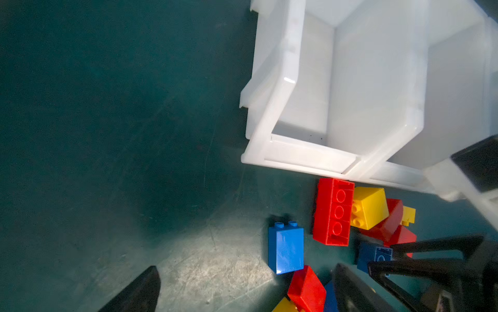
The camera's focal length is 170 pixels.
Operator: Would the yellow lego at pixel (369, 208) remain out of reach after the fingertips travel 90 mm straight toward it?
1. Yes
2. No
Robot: 1.
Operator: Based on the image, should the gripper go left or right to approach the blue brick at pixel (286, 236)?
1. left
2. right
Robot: 2.
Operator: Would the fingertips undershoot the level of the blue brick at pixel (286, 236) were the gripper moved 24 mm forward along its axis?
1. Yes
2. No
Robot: 1.
